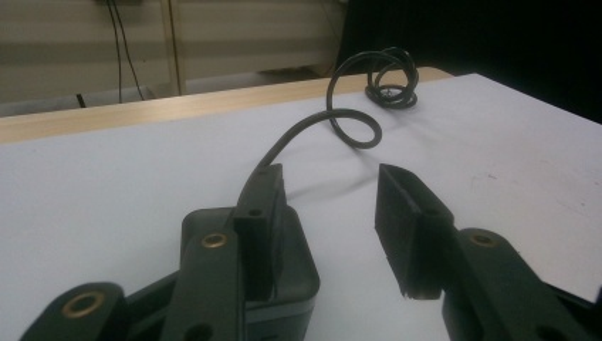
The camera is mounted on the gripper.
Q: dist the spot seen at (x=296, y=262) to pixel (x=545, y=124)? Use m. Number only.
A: 0.500
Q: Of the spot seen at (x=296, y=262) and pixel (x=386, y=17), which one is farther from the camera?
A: pixel (x=386, y=17)
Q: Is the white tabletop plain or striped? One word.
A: Plain
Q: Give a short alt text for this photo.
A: Gripper above a black device with a coiled cable
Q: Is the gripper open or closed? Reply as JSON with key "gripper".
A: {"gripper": "open"}
